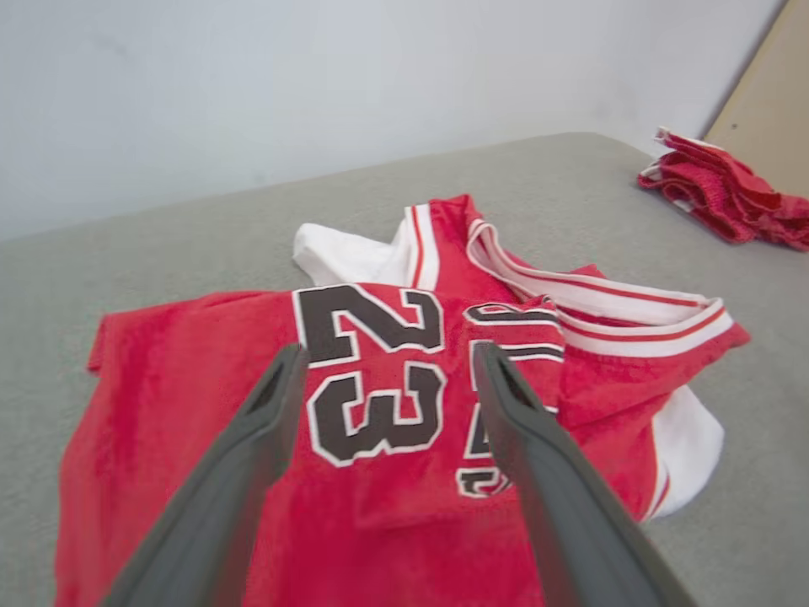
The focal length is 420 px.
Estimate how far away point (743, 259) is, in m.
0.388
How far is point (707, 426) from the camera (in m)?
0.220
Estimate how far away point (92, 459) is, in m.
0.180
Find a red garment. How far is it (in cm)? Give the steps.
Pixel: (704, 179)
Edges: (714, 230), (750, 168)
Size in the image = √((750 - 714)² + (230 - 168)²) = 72 px
Real size ≈ 7.0 cm
Depth = focal length · real size / size in the image = 420 · 7.0 / 72 = 40.8 cm
